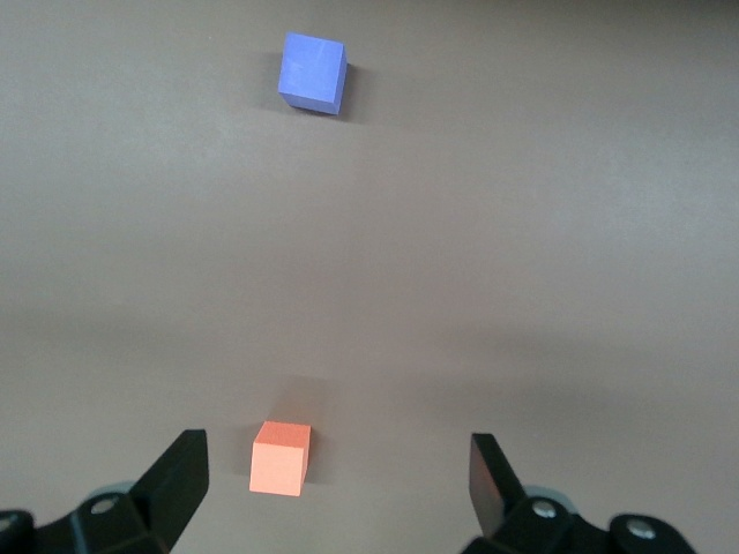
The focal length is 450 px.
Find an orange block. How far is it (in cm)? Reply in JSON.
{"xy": [282, 457], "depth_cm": 52.6}
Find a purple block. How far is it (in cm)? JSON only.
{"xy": [313, 72], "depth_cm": 45.9}
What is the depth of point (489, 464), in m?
0.128
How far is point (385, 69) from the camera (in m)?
0.512
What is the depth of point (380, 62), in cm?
51.0
